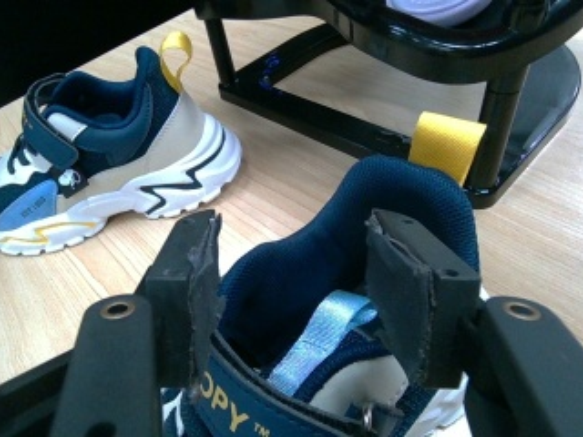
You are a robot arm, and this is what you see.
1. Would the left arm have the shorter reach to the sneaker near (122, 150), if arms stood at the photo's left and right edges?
yes
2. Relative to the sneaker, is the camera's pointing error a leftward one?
no
